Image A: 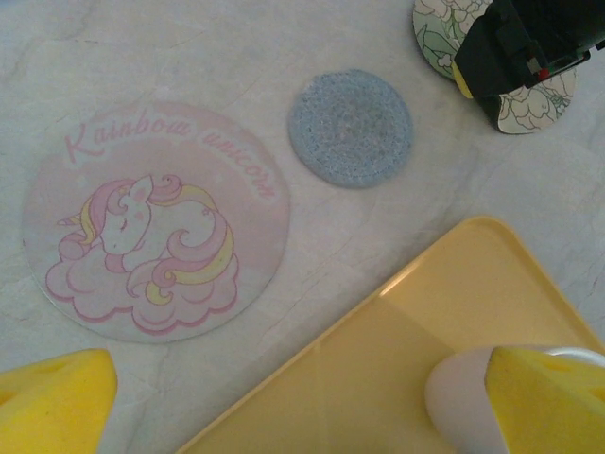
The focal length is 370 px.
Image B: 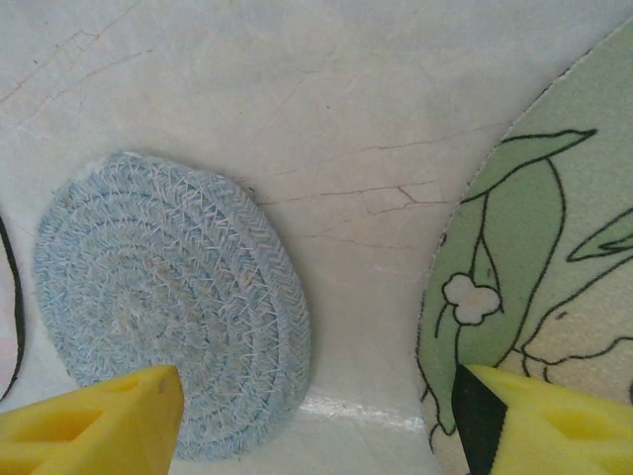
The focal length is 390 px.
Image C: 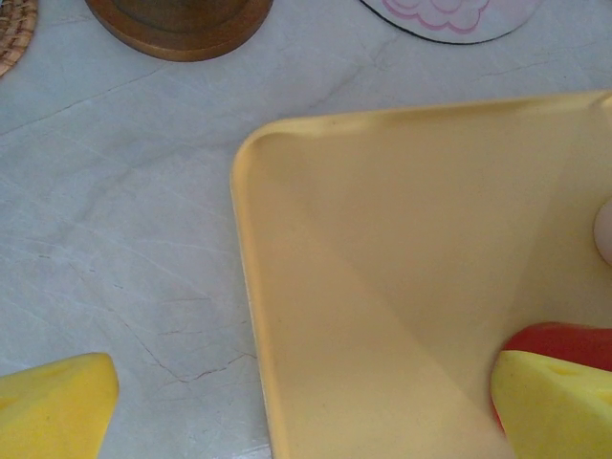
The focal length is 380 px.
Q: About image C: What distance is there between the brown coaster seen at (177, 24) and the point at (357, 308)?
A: I'd say 187 mm.
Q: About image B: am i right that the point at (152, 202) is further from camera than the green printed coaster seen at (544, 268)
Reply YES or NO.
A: YES
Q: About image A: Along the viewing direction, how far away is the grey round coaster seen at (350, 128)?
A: Somewhere near 305 mm.
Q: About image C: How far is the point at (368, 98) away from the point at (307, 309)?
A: I'd say 133 mm.
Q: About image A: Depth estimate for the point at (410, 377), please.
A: 264 mm, roughly.
